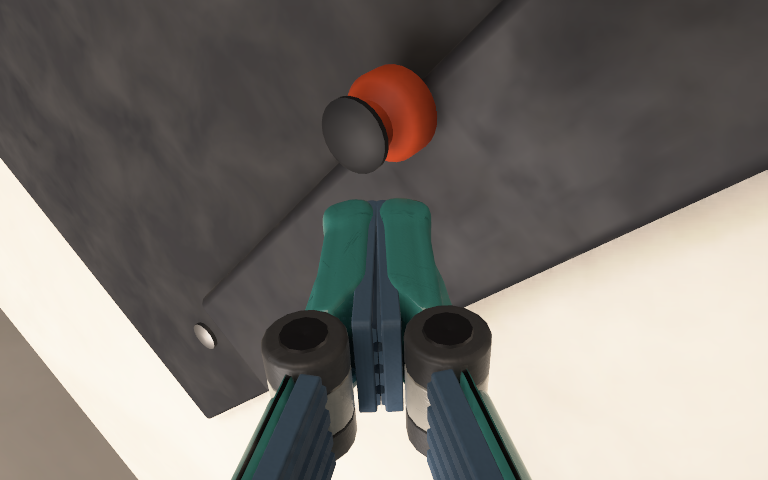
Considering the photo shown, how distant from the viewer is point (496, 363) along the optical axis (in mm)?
276

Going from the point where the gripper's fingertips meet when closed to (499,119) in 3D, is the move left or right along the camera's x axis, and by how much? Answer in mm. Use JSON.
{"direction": "right", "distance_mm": 37}

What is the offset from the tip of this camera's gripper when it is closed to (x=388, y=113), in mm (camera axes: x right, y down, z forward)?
(3, -49, 55)

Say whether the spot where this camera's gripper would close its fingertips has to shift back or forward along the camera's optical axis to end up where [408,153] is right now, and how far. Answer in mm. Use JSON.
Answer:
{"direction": "forward", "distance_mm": 65}

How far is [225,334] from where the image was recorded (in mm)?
386

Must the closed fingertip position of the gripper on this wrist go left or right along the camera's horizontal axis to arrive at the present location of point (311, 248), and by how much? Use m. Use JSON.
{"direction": "left", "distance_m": 0.033}

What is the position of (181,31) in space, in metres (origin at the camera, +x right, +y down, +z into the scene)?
(-0.096, -0.099, 0.282)

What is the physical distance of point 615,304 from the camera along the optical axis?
221 mm

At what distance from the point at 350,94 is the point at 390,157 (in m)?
0.025

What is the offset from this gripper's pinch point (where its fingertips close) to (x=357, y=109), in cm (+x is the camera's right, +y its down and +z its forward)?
(-0.7, -4.8, 4.7)

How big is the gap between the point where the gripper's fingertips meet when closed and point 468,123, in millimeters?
79

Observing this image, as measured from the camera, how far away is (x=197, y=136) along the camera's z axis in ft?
1.043

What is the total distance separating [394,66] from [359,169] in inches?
1.45

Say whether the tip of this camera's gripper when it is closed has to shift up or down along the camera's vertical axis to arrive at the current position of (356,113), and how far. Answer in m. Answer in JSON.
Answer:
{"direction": "up", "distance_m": 0.047}

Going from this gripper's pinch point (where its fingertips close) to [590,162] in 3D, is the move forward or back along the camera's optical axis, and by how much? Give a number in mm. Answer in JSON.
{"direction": "forward", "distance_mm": 39}

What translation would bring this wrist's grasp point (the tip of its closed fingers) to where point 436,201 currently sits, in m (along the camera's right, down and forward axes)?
(0.021, -0.022, 0.083)

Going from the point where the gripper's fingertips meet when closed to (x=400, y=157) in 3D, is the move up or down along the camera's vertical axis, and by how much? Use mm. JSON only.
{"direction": "up", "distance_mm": 36}

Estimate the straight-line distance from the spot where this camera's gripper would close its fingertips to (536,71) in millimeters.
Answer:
80

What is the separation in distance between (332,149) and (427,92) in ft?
0.120

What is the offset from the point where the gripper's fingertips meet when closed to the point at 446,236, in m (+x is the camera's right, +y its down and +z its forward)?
(0.025, -0.009, 0.089)
